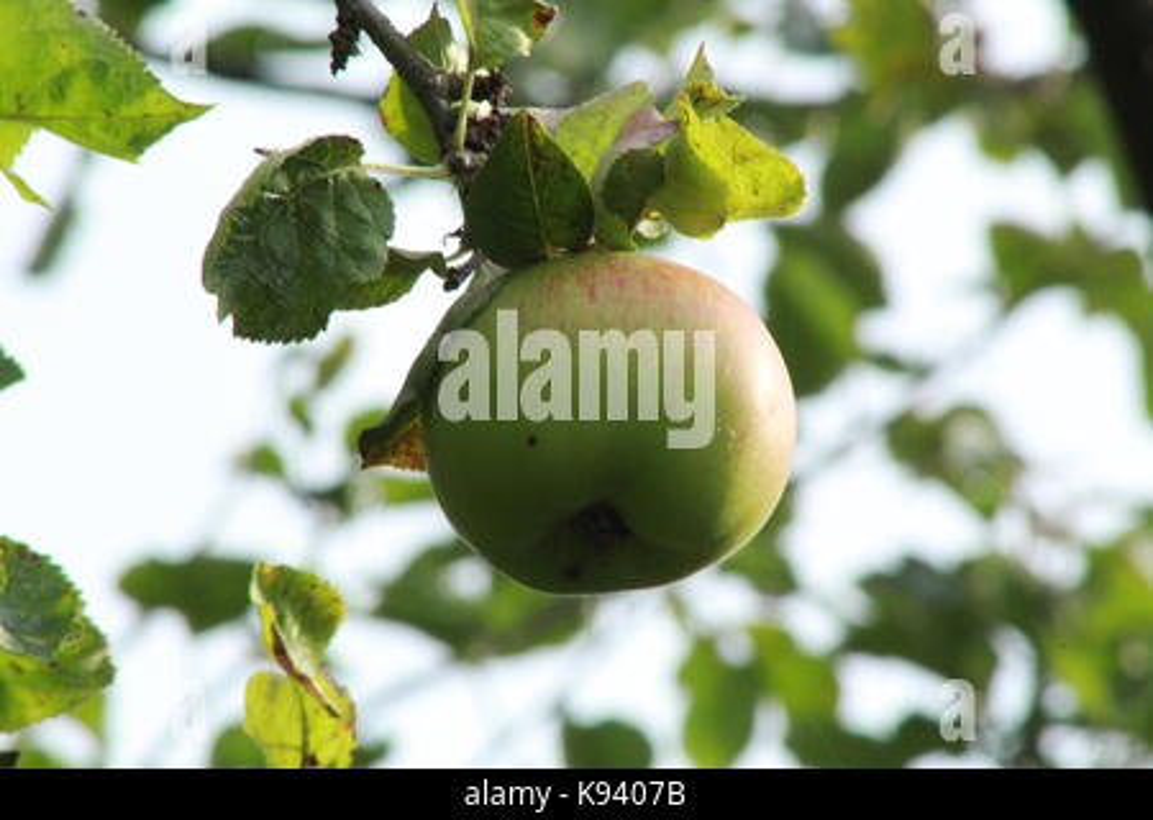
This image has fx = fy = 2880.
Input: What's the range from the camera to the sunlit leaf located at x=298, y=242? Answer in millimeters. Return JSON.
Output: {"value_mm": 572}
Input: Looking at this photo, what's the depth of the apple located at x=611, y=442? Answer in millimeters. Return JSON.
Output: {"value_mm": 559}
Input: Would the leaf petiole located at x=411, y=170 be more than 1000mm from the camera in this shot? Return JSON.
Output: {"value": false}
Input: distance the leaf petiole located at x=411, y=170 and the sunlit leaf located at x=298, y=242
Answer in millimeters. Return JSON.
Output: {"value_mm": 31}
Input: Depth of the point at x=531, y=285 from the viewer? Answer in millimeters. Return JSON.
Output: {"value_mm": 570}
